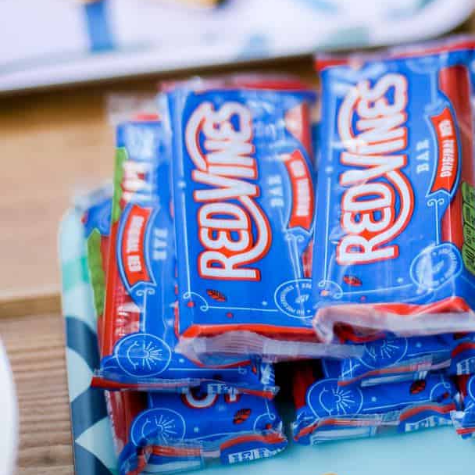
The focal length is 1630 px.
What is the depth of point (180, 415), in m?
0.780
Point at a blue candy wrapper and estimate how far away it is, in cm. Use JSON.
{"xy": [396, 196], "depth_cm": 80.9}
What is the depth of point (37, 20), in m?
1.046
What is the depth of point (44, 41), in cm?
103.2
